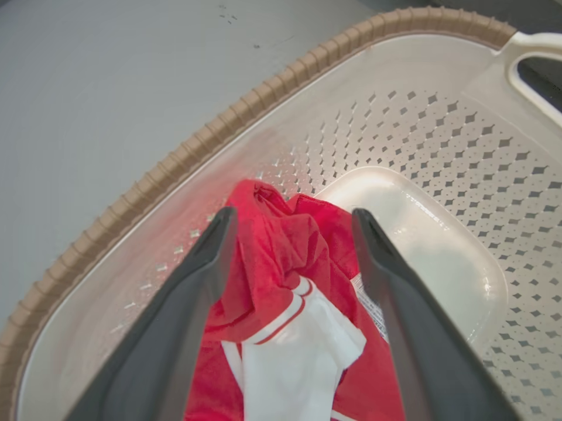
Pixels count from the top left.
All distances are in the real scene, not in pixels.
Please compute the straight-line distance between pixel (40,383) and pixel (547,338).
about 28.8 cm

When you look at this picture and think about how far things are from the camera, which would you say is nearer, pixel (429,211) or pixel (352,67)?
pixel (352,67)

Pixel (517,341) — depth?
about 18.9 cm

